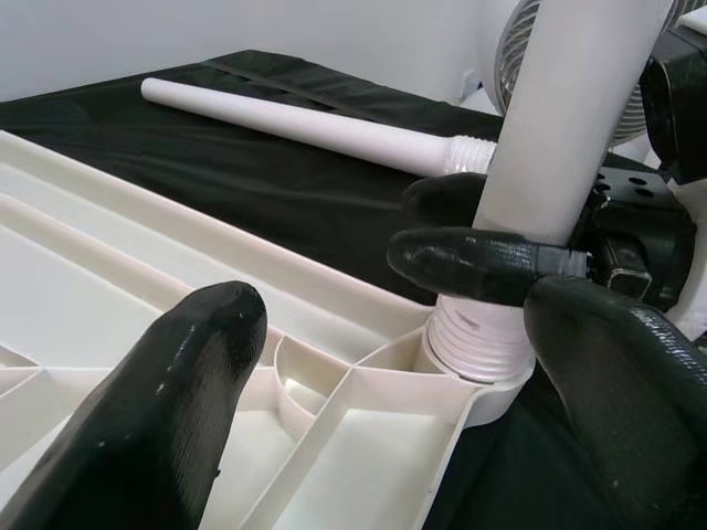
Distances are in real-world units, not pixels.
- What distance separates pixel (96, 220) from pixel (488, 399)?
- 25.6 centimetres
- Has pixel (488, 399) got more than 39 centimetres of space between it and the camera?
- no
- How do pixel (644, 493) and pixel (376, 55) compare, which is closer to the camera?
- pixel (644, 493)
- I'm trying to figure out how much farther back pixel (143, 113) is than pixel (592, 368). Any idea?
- 35.6 centimetres
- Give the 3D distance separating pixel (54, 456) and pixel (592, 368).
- 8.1 centimetres
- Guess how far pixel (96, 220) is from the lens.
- 28.6 centimetres
